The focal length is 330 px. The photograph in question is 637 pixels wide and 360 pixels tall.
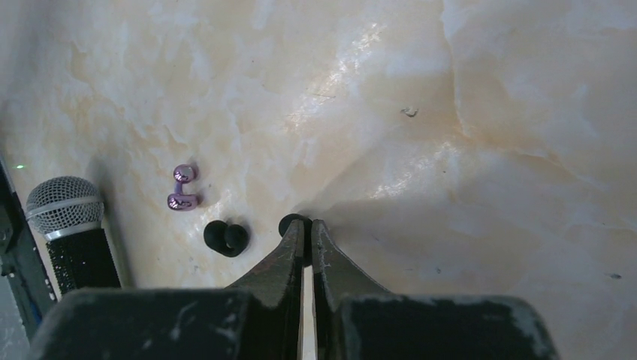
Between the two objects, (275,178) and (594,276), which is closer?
(594,276)

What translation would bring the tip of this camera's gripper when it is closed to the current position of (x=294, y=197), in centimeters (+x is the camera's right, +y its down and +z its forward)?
(-0.8, -1.3, 1.9)

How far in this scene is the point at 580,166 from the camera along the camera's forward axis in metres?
0.104

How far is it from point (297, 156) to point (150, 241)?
15.7 cm

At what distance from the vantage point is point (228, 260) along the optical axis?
0.203 m

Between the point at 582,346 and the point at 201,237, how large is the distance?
198 millimetres

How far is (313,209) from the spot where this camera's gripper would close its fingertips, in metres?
0.016

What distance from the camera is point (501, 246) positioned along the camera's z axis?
0.391 feet

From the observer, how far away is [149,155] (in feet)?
0.774

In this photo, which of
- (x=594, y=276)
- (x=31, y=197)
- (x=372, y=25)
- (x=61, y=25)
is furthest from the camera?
(x=61, y=25)

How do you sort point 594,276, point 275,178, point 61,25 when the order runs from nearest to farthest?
point 594,276
point 275,178
point 61,25

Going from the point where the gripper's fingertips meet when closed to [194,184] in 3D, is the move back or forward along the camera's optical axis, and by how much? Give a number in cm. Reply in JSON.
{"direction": "forward", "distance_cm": 6.2}

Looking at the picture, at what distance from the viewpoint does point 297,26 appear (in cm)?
15.5

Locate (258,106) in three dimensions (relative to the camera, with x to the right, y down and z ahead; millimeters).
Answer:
(-33, -41, 174)

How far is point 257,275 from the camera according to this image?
83 mm

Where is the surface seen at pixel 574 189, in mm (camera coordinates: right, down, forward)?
(84, 2, 106)

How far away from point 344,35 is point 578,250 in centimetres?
12.1

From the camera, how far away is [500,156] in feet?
0.380

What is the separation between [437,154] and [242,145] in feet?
0.351

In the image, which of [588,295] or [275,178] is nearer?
[588,295]

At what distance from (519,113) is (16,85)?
0.490 metres

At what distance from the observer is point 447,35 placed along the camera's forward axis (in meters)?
0.121

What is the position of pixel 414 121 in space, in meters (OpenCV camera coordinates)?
(0.039, -0.025, 0.131)

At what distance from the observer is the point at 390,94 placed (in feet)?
0.442

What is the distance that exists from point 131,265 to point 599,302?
0.301 meters

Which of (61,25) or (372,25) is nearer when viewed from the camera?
(372,25)

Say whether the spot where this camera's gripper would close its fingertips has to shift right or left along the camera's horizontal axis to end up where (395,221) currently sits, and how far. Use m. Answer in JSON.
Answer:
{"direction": "right", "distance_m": 0.037}
